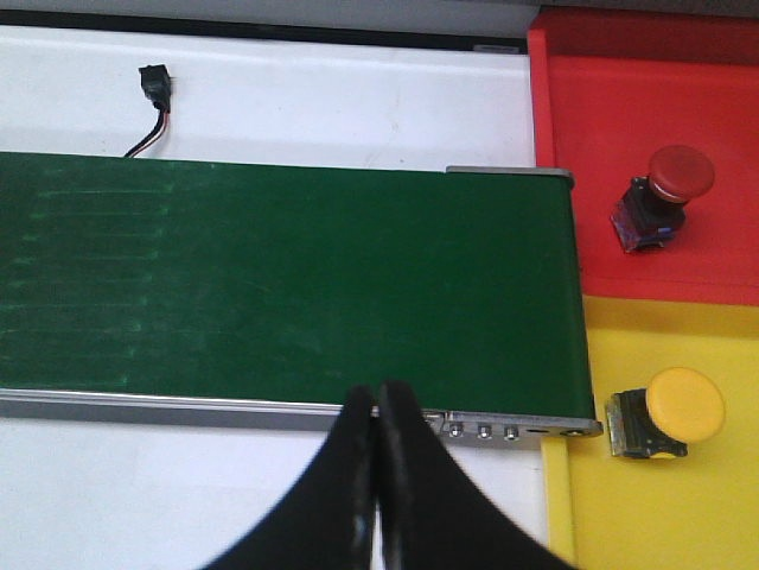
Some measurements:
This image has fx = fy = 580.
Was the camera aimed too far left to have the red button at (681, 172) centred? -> yes
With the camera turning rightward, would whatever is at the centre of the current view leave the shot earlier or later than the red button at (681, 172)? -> earlier
